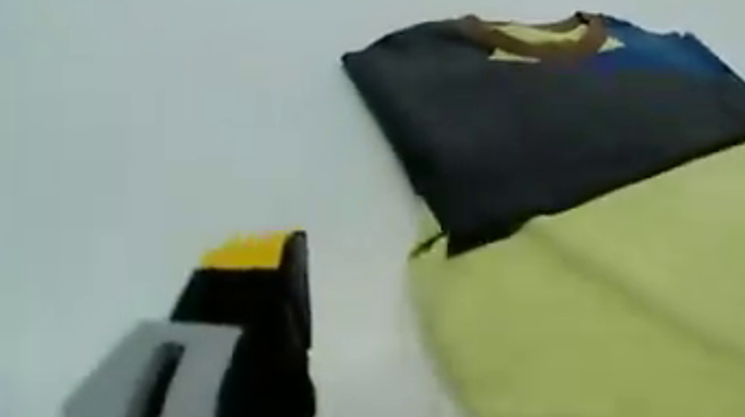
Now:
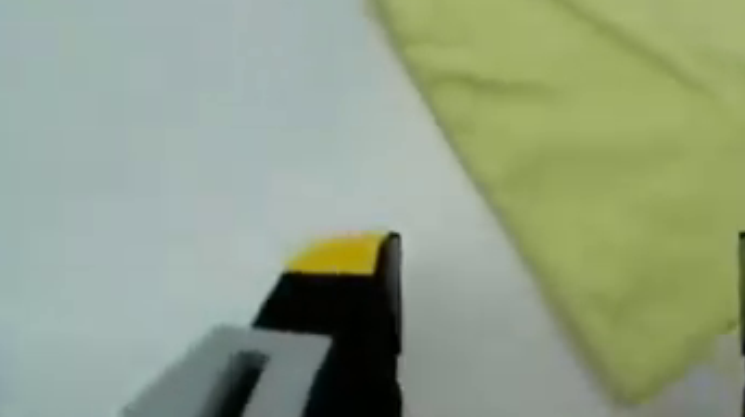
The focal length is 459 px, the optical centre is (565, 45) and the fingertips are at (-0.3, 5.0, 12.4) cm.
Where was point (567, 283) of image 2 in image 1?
out of view
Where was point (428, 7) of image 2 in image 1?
[483, 335]
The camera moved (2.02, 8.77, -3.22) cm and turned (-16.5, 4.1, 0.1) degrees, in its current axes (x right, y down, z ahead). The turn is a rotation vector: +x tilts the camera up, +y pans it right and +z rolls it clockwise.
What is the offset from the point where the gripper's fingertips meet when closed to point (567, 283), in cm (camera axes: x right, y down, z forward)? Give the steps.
In image 1: out of view, so can't triangulate
Depth ≈ 14.9 cm
Right of the camera ≈ 0.1 cm
Down from the camera ≈ 8.6 cm
From the fingertips = (right, down, depth) − fingertips = (0.1, 8.6, 14.9) − (-0.3, 5.0, 12.4) = (0.4, 3.6, 2.5) cm
Would the fingertips close on that exact spot? no
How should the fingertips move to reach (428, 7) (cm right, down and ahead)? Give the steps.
In image 1: (483, 335)
Lens distortion: too large to triangulate
Depth ≈ 21.7 cm
Right of the camera ≈ -6.7 cm
Down from the camera ≈ -1.8 cm
From the fingertips = (right, down, depth) − fingertips = (-6.7, -1.8, 21.7) − (-0.3, 5.0, 12.4) = (-6.4, -6.8, 9.3) cm
Would the fingertips close on that exact spot? no
